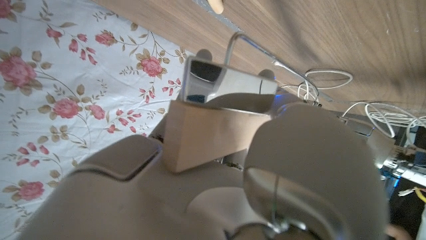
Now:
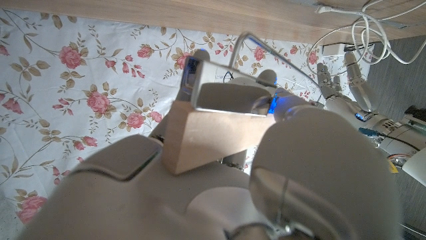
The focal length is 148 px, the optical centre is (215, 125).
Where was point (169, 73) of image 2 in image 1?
[128, 70]
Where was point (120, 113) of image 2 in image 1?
[46, 94]
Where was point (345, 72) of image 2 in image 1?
hidden
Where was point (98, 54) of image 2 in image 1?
[40, 17]
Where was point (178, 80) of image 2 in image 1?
[137, 80]
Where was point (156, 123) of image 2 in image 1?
[95, 119]
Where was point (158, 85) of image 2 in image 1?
[111, 78]
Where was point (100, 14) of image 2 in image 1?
out of view
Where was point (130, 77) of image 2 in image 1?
[76, 57]
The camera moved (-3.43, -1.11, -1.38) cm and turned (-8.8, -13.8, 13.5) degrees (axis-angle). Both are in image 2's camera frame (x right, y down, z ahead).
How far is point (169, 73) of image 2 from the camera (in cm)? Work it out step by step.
Same point in image 1: (128, 70)
Lens distortion: small, but non-square pixels can throw off triangulation
Estimated depth: about 48.7 cm
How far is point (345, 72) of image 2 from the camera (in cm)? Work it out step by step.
Same point in image 1: hidden, so can't triangulate
Estimated depth: about 80.9 cm
